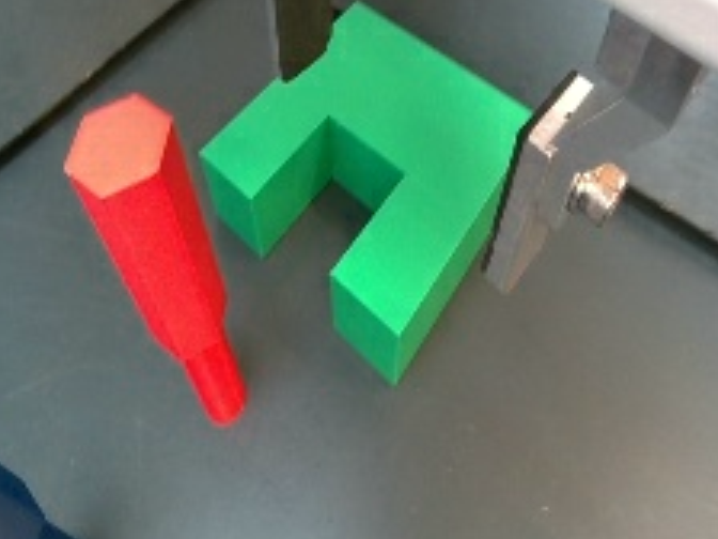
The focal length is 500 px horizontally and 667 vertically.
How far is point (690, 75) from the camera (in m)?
0.081
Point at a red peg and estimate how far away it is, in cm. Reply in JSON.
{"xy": [126, 165], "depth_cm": 10.3}
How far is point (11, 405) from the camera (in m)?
0.184
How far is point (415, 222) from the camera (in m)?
0.186
